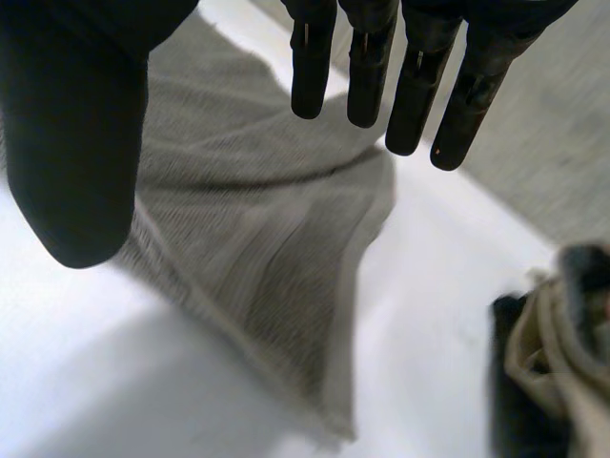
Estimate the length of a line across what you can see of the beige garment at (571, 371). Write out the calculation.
Real size: about 4.2 cm
Endpoints: (529, 395), (595, 358)
Apparent size = sqrt((595 - 529)^2 + (395 - 358)^2) = 76 px
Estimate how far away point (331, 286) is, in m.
0.270
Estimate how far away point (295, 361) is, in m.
0.213
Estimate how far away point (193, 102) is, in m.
0.350
